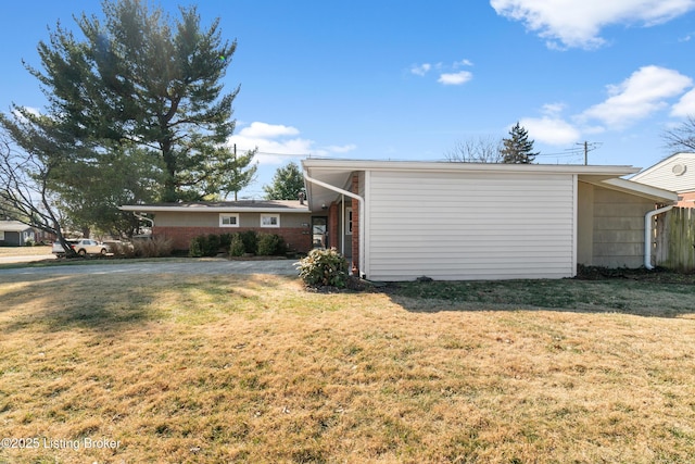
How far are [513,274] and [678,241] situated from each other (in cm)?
517

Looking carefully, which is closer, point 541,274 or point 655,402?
point 655,402

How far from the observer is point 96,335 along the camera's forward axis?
3914mm

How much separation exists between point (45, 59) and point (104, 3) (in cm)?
467

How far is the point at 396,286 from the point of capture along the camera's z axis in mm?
7027

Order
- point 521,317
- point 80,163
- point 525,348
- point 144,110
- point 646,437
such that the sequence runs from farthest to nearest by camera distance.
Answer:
point 144,110
point 80,163
point 521,317
point 525,348
point 646,437

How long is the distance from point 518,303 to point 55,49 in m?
26.6

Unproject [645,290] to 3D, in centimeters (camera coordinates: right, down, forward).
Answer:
(577, 113, 661)

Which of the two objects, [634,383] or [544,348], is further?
[544,348]

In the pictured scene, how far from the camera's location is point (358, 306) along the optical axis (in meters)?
5.24

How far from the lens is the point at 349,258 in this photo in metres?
13.3

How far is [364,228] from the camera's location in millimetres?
7551

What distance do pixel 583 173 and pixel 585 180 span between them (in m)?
0.95

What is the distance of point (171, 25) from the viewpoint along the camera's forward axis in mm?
20828

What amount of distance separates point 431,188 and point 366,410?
595cm

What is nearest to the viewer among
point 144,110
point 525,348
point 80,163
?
point 525,348

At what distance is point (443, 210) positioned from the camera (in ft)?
25.4

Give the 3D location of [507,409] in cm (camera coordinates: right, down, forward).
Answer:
(115, 127, 246)

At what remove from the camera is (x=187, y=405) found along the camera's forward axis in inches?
99.8

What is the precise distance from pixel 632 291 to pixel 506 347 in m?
4.74

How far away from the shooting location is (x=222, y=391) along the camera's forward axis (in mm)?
2711

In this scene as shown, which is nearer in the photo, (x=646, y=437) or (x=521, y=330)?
(x=646, y=437)

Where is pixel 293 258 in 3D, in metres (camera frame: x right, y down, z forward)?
(-2.35, 1.14, 14.90)
